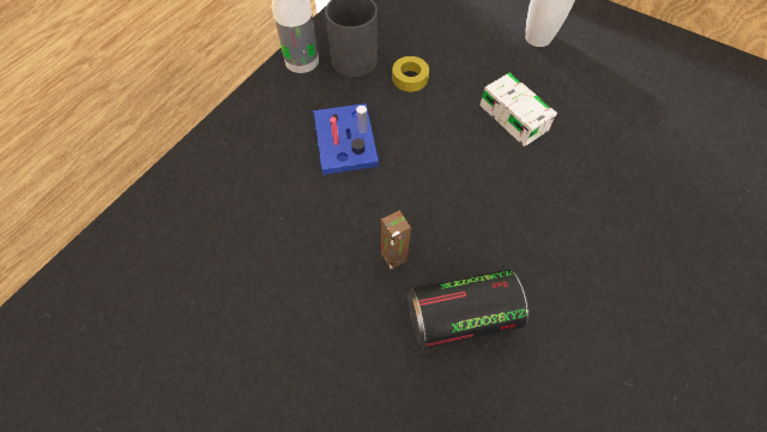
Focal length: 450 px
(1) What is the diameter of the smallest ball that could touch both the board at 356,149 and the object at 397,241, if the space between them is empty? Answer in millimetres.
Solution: 126
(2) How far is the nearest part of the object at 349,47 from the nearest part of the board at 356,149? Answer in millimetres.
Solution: 68
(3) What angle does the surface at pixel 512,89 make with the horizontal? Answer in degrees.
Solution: 0
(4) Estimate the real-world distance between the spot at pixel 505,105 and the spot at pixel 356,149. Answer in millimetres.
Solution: 221
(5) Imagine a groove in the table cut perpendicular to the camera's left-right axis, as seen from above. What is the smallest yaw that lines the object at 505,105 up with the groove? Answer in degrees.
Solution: 36
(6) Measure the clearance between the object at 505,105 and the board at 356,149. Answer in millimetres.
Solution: 172
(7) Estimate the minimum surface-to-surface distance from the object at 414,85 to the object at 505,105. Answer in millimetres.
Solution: 91
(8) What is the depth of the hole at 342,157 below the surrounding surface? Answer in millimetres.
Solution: 8
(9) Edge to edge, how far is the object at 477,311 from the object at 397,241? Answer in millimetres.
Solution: 44
